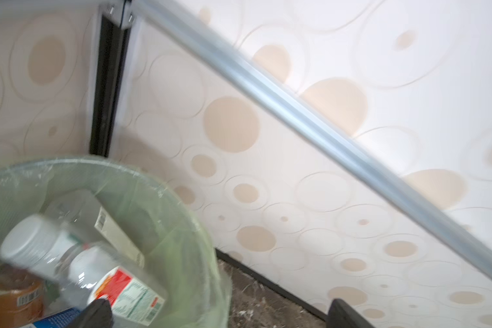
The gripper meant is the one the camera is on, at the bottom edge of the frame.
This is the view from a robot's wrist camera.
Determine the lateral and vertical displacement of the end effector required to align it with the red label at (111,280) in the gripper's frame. left: 12 cm, then down: 10 cm
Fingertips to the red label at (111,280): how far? 19 cm
